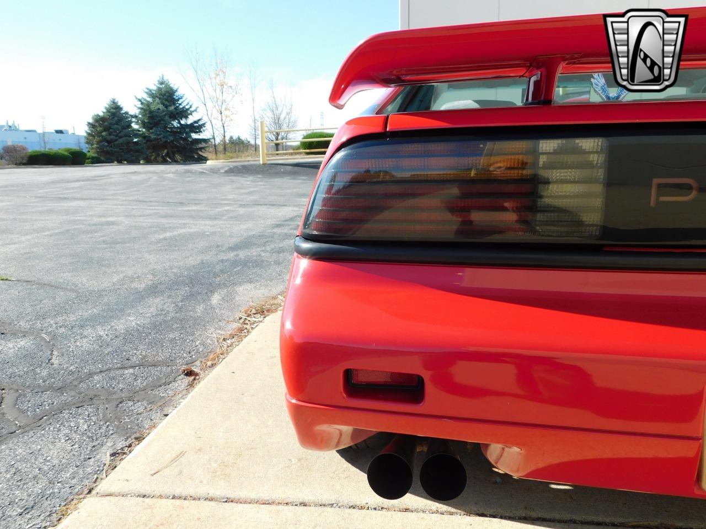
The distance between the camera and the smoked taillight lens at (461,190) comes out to four feet.
